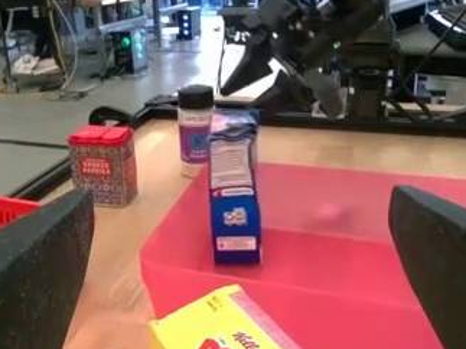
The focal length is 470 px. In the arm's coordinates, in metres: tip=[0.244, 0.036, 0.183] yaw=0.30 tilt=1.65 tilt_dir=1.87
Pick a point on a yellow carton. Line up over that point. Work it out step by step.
Yellow carton: pixel (218, 339)
Where the gripper would land: below the picture
Offset right in the picture ≈ -0.005 m
Offset up in the picture ≈ 0.035 m
Picture right, in the arm's axes = (cos(yaw), sin(yaw)) = (cos(0.30), sin(0.30)) = (0.955, 0.296)
Picture up, in the arm's axes = (-sin(yaw), cos(yaw)) = (-0.296, 0.955)
Move = offset right × picture right + offset up × picture up = -0.005 × (0.955, 0.296) + 0.035 × (-0.296, 0.955) = (-0.015, 0.032) m
Goal = tip + move = (0.244, 0.036) + (-0.015, 0.032) = (0.229, 0.068) m
Length of the move = √((-0.015)² + 0.032²) = 0.035 m
Lined up before moving (within 0.02 m)? 0.035 ≥ 0.02, so no
